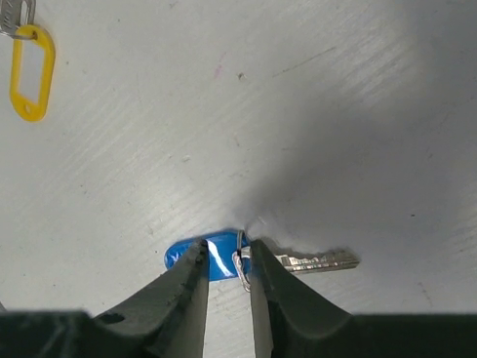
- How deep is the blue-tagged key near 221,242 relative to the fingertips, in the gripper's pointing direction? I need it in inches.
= 0.5
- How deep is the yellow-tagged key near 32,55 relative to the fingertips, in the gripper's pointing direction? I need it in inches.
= 3.5
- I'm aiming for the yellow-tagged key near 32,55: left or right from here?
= left
